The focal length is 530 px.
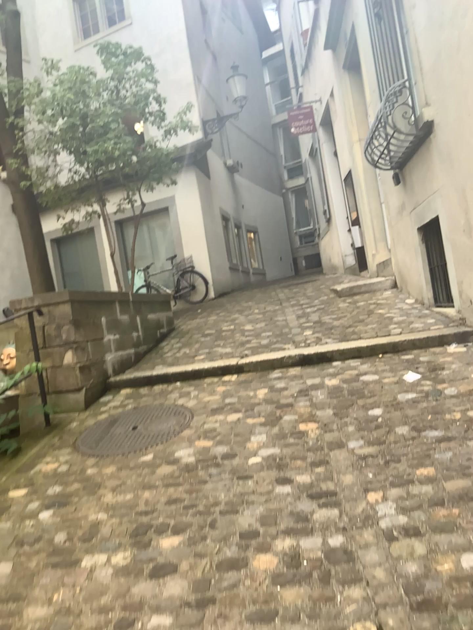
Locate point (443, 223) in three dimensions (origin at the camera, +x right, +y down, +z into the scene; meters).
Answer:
(1.56, -0.63, 3.94)

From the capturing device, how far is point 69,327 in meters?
3.92

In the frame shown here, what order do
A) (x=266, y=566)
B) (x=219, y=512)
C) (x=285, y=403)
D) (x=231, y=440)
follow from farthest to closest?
(x=285, y=403), (x=231, y=440), (x=219, y=512), (x=266, y=566)

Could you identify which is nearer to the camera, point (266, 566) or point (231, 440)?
point (266, 566)

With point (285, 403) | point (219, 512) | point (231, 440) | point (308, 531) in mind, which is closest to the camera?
point (308, 531)

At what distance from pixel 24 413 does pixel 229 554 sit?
2101mm

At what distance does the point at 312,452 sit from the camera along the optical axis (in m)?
2.52

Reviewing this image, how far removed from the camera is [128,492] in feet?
7.97

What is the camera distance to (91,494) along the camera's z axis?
2.46 meters

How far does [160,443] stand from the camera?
290 cm

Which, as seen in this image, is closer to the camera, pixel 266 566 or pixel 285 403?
pixel 266 566

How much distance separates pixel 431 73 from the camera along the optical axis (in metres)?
3.64

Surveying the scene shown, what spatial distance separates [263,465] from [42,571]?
40.6 inches

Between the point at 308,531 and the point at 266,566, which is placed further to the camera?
the point at 308,531

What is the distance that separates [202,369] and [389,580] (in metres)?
2.58

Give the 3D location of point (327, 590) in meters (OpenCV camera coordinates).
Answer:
(0.29, 0.89, 1.66)

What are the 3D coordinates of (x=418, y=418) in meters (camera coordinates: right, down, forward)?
(0.93, 0.56, 2.67)

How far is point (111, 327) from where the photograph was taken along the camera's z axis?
4371mm

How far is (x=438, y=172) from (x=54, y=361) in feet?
10.4

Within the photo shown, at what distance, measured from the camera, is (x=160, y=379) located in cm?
409

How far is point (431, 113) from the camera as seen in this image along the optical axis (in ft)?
12.7

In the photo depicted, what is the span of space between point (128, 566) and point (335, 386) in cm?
179

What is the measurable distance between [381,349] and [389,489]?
1799 millimetres
